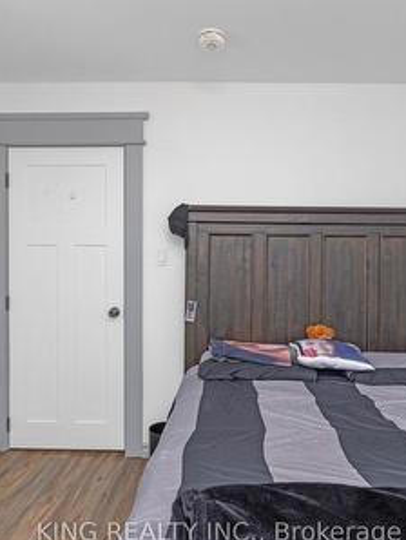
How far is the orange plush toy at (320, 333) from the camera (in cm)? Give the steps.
Edge pixels: (304, 331), (335, 332)
Actual span ≈ 18.3 cm
Span in pixels = √((335 − 304)² + (332 − 331)²) = 31 px
Focal length ≈ 490 px
Distance = focal length × actual span / span in pixels = 490 × 18.3 / 31 = 289.3 cm
